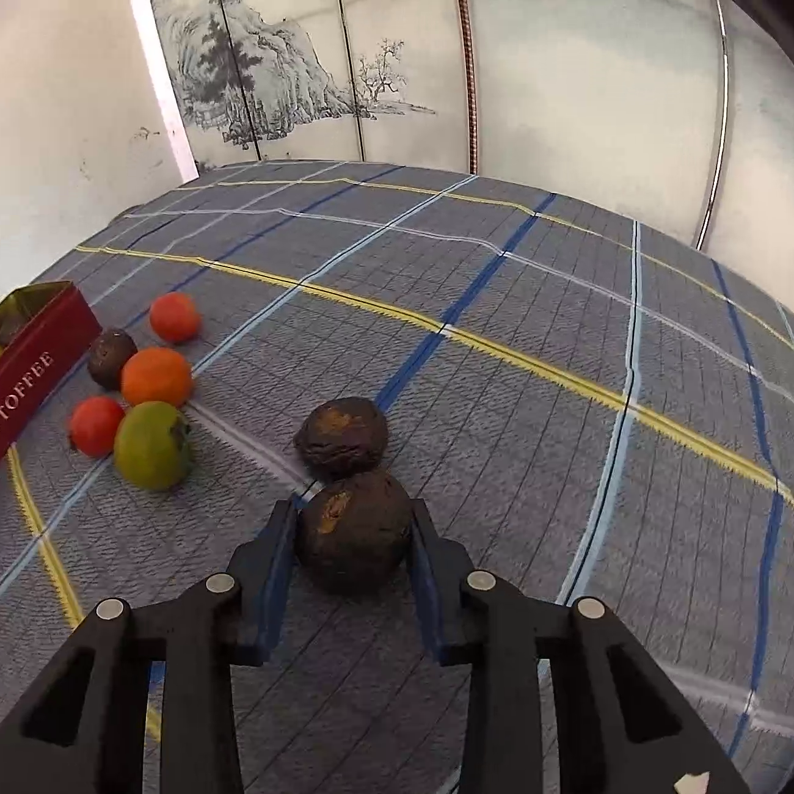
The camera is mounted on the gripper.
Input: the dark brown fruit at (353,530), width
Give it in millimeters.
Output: 38 millimetres.
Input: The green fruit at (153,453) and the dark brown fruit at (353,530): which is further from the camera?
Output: The green fruit.
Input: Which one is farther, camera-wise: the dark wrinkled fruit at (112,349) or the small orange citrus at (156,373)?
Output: The dark wrinkled fruit.
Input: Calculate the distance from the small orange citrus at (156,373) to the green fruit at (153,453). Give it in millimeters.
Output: 49 millimetres.
